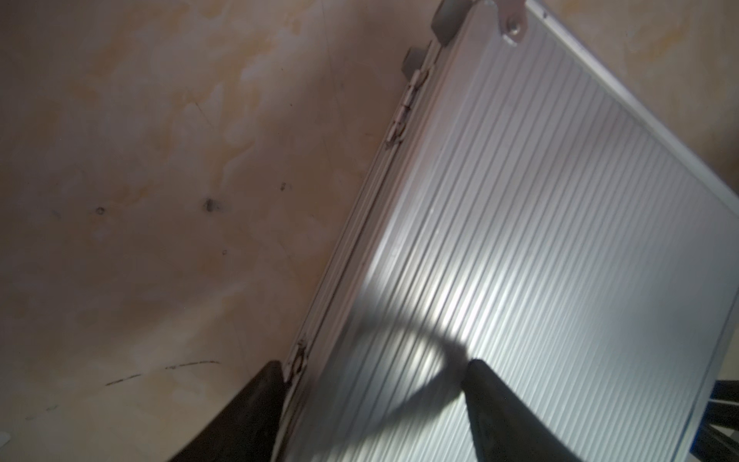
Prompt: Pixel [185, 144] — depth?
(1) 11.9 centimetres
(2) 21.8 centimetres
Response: (1)

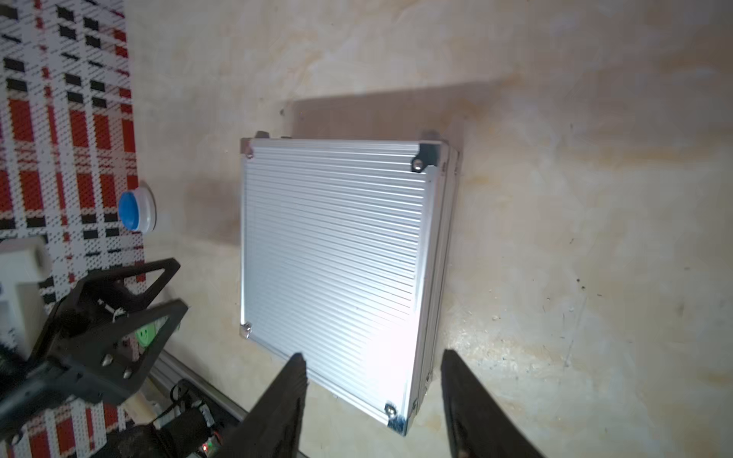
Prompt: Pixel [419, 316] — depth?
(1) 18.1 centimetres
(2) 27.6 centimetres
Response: (1)

